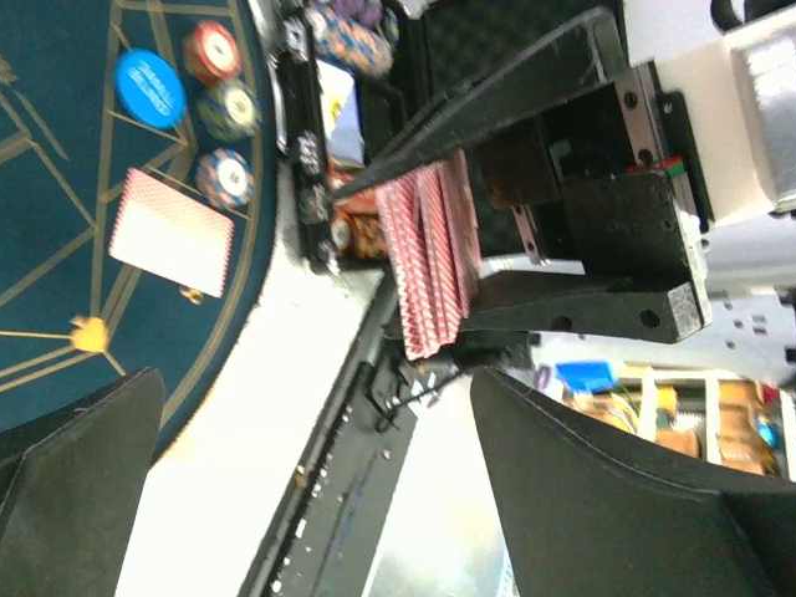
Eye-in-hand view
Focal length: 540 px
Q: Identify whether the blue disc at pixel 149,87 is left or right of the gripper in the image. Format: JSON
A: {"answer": "left"}
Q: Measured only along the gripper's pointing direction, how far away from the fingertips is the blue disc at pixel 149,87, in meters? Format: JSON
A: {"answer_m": 0.260}
